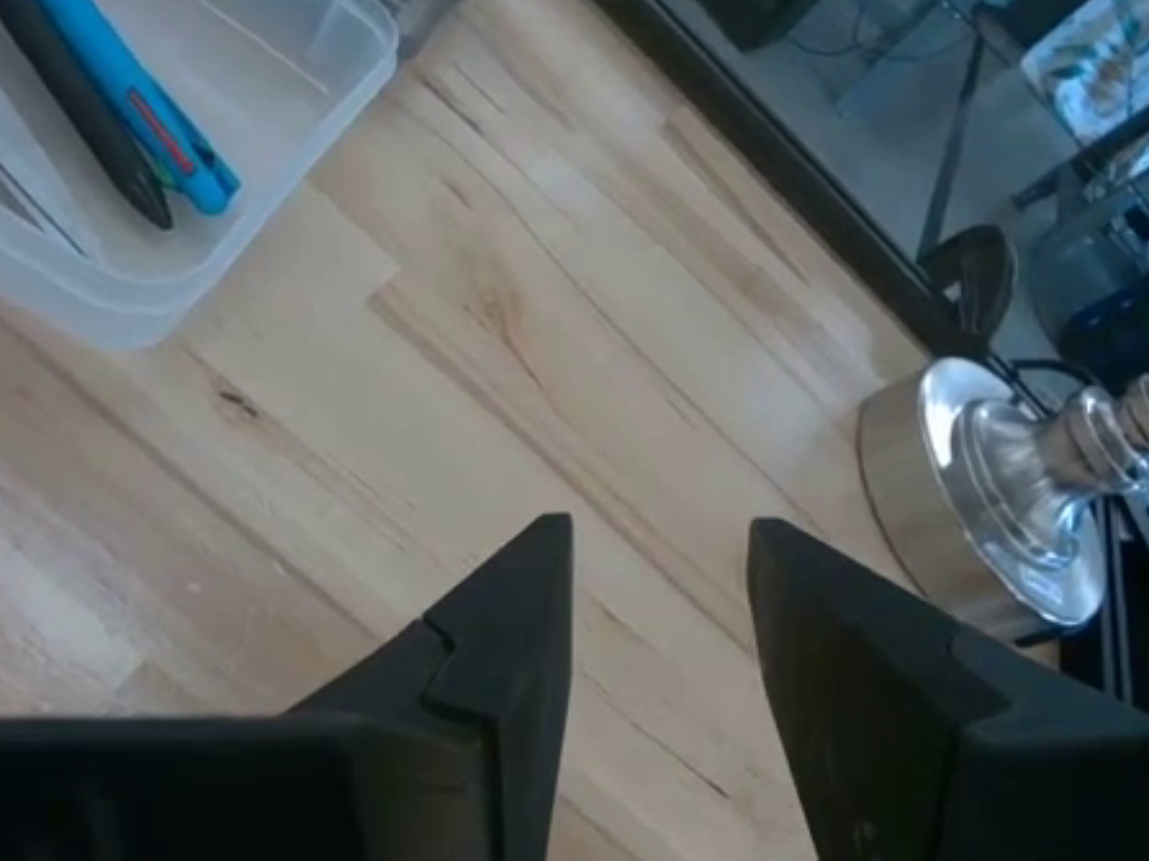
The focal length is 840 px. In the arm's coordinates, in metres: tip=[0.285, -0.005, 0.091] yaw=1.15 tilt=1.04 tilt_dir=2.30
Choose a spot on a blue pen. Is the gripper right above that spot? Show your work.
Blue pen: pixel (168, 137)
Spot straight below the gripper: (345, 699)
Gap right in the picture ≈ -0.072 m
Gap up in the picture ≈ 0.127 m
Picture right, in the arm's axes = (cos(yaw), sin(yaw)) = (cos(1.15), sin(1.15)) = (0.408, 0.913)
Picture up, in the arm's axes = (-sin(yaw), cos(yaw)) = (-0.913, 0.408)
Move = gap right × picture right + gap up × picture up = -0.072 × (0.408, 0.913) + 0.127 × (-0.913, 0.408) = (-0.145, -0.014) m
Target = tip + move = (0.285, -0.005) + (-0.145, -0.014) = (0.140, -0.019) m
Length of the move = √((-0.145)² + (-0.014)²) = 0.146 m
Lined up (within 0.02 m)? 0.146 ≥ 0.02, so no
